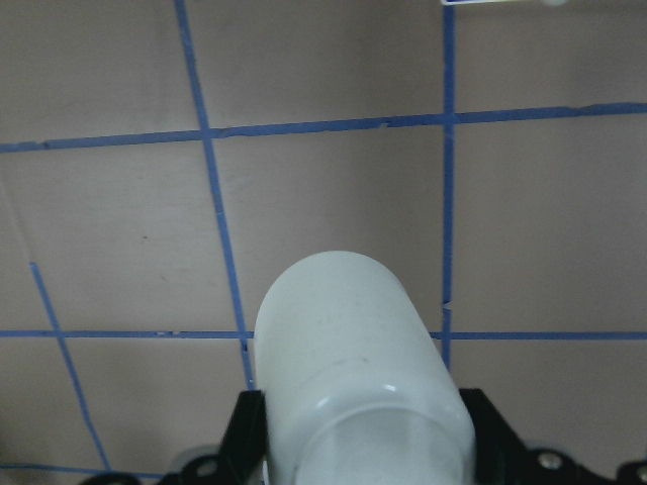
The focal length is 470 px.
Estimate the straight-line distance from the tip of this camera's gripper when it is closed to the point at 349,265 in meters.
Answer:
0.052

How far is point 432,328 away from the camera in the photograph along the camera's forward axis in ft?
1.732

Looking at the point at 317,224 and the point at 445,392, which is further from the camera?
the point at 317,224

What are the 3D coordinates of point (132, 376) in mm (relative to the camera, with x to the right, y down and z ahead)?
(-252, 175, 614)

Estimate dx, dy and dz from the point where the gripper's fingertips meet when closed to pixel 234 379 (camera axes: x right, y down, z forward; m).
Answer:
(-0.127, 0.115, 0.433)

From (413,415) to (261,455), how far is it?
0.049m

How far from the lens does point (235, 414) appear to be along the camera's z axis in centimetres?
13.6

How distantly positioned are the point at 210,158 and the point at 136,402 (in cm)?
36.4

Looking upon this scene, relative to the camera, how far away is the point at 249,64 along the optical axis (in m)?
0.440

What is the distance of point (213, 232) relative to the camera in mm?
515

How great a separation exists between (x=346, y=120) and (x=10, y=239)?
422mm

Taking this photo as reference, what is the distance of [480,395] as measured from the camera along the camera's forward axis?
0.144m

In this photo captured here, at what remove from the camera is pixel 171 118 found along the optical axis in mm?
471

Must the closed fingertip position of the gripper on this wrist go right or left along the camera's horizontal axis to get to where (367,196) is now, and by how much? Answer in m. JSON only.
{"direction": "right", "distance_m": 0.031}

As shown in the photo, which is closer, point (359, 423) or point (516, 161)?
point (359, 423)

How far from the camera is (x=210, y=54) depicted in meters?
0.441

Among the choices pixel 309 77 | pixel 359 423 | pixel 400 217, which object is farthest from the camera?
pixel 400 217

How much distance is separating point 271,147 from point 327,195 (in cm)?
7.4

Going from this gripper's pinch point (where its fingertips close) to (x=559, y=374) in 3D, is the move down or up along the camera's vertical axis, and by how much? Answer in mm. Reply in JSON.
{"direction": "down", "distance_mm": 91}

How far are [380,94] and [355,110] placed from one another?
0.027 meters

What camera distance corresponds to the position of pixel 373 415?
11.4cm

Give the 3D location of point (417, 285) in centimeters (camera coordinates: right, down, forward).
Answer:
(9.9, 4.6, 50.8)

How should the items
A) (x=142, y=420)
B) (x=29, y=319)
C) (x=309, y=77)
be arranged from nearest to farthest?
1. (x=309, y=77)
2. (x=29, y=319)
3. (x=142, y=420)

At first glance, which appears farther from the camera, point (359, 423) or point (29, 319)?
point (29, 319)

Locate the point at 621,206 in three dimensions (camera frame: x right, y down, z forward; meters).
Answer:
(0.282, -0.034, 0.447)

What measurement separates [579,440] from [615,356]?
0.408 ft

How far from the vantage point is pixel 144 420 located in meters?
0.644
